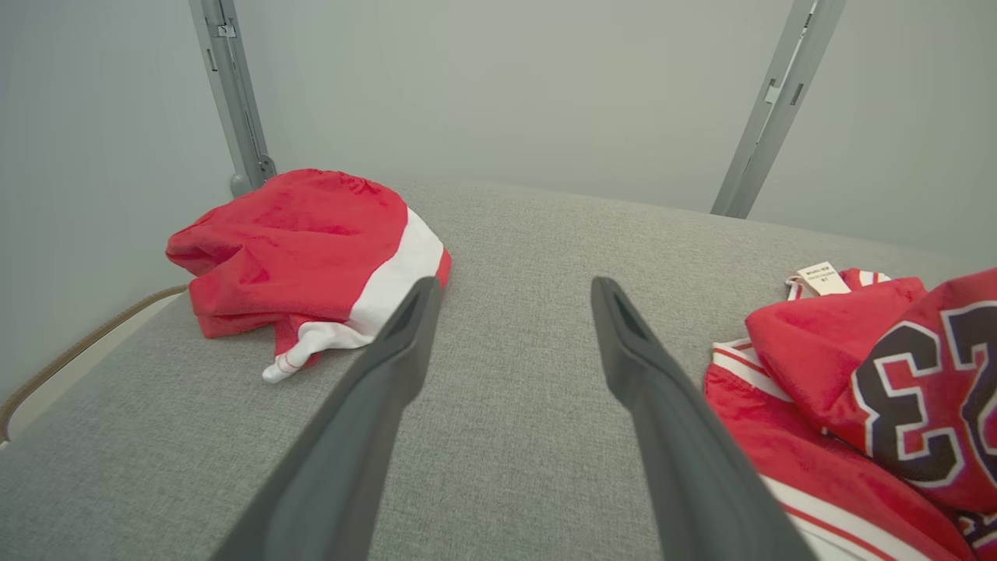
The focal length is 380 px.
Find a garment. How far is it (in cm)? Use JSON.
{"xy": [306, 255], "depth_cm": 25.5}
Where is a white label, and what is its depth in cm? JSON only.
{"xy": [822, 279], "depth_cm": 28.8}
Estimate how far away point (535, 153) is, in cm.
74.5
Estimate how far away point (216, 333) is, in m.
0.241
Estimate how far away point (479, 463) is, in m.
0.188
